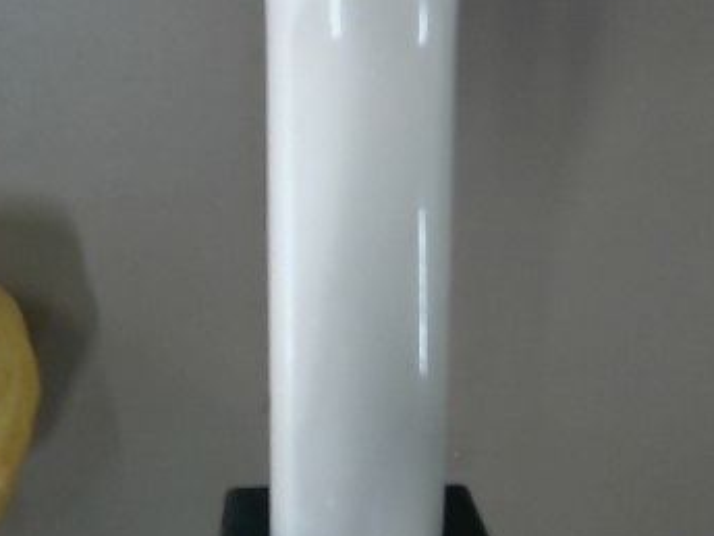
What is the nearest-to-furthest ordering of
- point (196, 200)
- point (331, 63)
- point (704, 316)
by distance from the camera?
point (331, 63), point (196, 200), point (704, 316)

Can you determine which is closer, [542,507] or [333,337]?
[333,337]

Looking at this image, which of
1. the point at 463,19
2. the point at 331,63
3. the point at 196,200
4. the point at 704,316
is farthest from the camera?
the point at 704,316

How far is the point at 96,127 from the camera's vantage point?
0.250 meters

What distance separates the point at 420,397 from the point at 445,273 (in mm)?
16

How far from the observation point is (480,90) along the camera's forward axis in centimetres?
25.5

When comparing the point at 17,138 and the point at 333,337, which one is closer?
the point at 333,337

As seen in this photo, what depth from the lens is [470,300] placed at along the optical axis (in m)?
0.295

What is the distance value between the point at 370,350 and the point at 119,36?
145 millimetres

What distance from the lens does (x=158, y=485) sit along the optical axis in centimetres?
32.7

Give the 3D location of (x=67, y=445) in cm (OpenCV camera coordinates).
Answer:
(-9.5, 5.8, 31.4)

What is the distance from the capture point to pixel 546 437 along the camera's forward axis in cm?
33.1

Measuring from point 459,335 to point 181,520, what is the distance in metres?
0.120

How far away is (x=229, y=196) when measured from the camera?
10.49 inches

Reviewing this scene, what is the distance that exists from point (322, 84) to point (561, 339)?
20.8 centimetres

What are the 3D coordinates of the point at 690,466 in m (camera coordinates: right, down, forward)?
(0.113, 0.067, 0.345)

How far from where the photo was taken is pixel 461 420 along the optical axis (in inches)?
12.72

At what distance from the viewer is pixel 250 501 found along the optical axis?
0.156 metres

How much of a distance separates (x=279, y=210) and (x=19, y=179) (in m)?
0.159

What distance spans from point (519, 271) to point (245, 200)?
0.277ft

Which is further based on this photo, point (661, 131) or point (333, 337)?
point (661, 131)

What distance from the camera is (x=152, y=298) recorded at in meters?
0.284

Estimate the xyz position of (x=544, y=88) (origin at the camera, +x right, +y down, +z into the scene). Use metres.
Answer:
(0.049, -0.048, 0.257)
